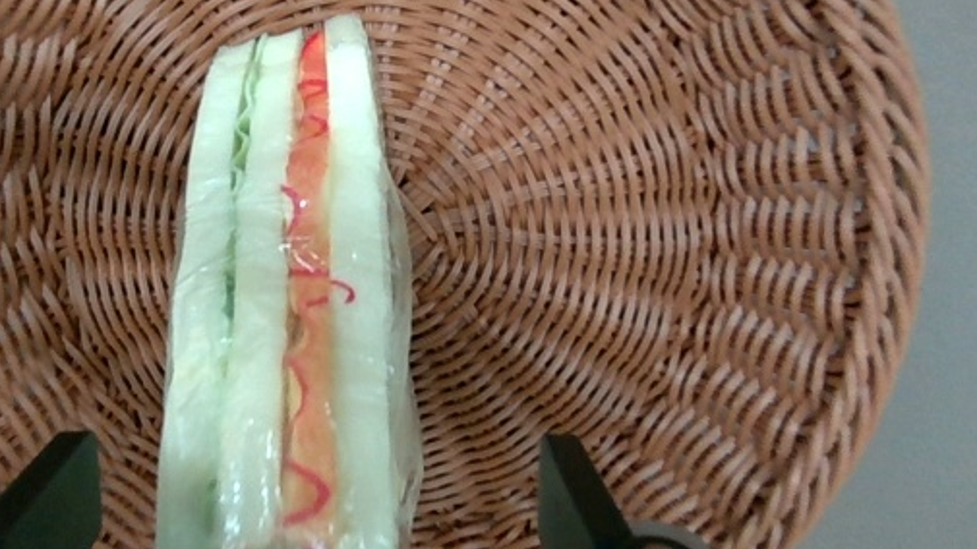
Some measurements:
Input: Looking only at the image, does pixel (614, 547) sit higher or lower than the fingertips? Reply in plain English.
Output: In the image, pixel (614, 547) appears lower than the fingertips.
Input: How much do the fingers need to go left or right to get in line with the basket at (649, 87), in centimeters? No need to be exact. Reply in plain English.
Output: 10 cm to the right, approximately.
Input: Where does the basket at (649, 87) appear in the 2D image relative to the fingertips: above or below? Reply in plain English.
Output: The basket at (649, 87) appears above the fingertips in the 2D image.
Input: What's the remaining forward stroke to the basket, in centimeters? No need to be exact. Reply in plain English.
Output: Looks like 9 cm.
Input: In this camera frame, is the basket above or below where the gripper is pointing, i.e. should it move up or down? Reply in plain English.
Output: Should be up.
